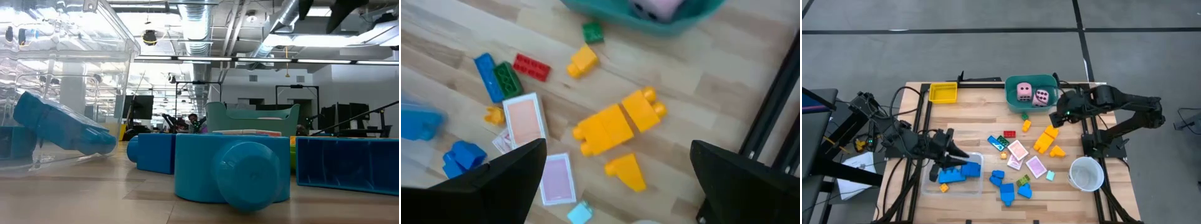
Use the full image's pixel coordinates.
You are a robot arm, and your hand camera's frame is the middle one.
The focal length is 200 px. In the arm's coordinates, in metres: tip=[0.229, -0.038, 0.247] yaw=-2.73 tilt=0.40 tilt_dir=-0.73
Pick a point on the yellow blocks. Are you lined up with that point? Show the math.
Yellow blocks: at (616, 127)
Where the gripper would land: (631, 123)
Offset right in the image: about -0.023 m
Offset up in the image: about -0.006 m
Image right, in the arm's axes = (cos(yaw), sin(yaw)) = (cos(-2.73), sin(-2.73)) = (-0.916, -0.400)
Image up, in the arm's axes = (-sin(yaw), cos(yaw)) = (0.400, -0.916)
Move = offset right * image right + offset up * image up = -0.023 * (-0.916, -0.400) + (-0.006) * (0.400, -0.916) = (0.019, 0.015) m
New position = tip + move = (0.229, -0.038) + (0.019, 0.015) = (0.248, -0.023) m
Length of the move = sqrt(0.019^2 + 0.015^2) = 0.024 m
Lined up (within 0.02 m)? 0.024 >= 0.02, so no
